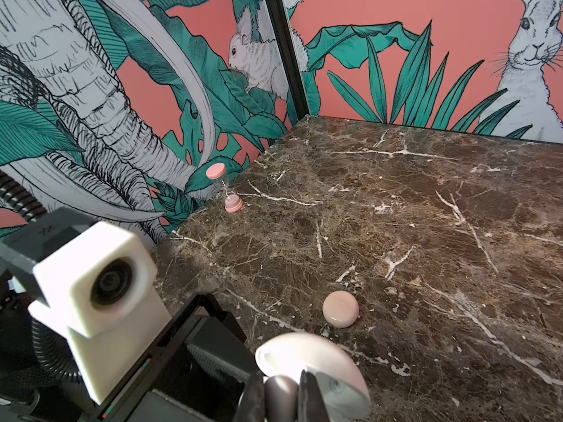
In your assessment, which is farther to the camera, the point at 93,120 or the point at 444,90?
the point at 444,90

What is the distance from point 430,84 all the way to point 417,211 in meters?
0.295

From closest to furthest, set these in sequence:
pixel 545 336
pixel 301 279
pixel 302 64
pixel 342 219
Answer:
pixel 545 336 → pixel 301 279 → pixel 342 219 → pixel 302 64

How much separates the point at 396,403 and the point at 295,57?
0.801m

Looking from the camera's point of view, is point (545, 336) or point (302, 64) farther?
point (302, 64)

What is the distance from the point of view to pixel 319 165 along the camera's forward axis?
0.663m

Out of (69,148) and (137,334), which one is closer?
(137,334)

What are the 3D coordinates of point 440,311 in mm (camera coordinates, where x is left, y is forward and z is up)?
(-203, 350, -121)

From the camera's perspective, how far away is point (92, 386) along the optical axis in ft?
0.412

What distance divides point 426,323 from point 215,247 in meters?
0.399

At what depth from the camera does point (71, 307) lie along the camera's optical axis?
94 mm

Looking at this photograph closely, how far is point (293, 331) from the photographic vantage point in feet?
1.285

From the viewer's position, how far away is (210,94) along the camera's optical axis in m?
0.697

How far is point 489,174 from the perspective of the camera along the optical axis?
18.99 inches

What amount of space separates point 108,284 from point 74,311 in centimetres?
1.5

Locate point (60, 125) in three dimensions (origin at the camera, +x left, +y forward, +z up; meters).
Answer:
(0.406, 0.514, 0.146)

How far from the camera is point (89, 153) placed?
555 millimetres

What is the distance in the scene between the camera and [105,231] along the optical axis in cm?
11.1

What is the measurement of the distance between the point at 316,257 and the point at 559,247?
12.67 inches

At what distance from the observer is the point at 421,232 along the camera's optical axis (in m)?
0.441

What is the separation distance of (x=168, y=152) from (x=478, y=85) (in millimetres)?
659

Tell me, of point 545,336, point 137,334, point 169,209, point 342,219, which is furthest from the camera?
point 169,209

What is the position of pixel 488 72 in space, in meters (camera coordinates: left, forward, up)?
(-0.376, 0.525, 0.235)
